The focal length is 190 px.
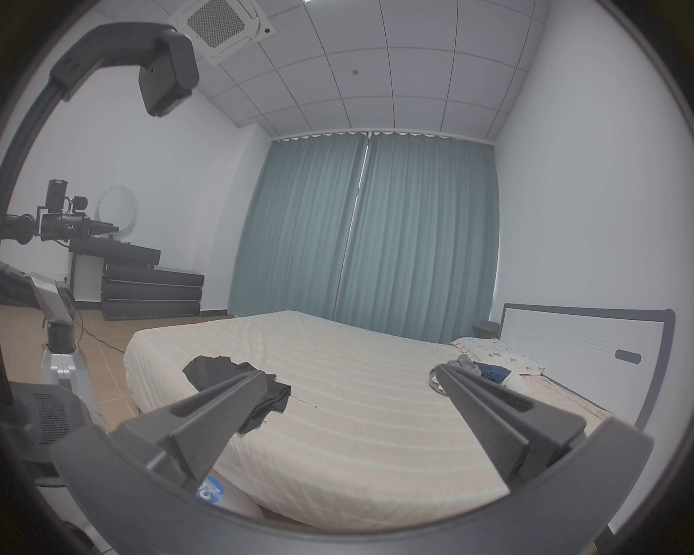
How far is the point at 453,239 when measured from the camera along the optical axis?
6.065 feet

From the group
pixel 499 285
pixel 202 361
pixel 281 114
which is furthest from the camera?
pixel 281 114

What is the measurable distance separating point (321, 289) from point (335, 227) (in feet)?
2.476

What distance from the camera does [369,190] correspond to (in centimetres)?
212.6

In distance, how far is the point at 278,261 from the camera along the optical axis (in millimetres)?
2351

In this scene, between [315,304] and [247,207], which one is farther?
[247,207]

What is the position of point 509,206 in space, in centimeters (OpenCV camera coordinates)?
(169.1, -74.0, 149.8)

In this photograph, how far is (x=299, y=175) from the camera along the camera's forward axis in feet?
7.896

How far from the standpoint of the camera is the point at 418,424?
0.445 metres

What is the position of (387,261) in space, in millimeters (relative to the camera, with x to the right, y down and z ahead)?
(447, -173, 2017)

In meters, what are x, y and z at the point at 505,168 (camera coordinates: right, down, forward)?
(1.789, -1.228, 1.524)

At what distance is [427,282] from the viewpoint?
74.66 inches

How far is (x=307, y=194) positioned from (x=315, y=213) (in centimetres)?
31.6

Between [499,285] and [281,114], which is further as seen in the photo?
[281,114]

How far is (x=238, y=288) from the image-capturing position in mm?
2484

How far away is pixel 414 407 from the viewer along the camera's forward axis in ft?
1.757

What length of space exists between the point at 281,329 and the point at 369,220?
1526mm

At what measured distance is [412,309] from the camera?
191.7 centimetres

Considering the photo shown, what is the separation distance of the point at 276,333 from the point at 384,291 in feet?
4.198

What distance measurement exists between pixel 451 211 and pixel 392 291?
1.118 meters

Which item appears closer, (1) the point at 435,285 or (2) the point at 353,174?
(1) the point at 435,285

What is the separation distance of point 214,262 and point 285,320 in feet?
5.243

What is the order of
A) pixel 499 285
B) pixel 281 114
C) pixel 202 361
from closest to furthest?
pixel 202 361 < pixel 499 285 < pixel 281 114
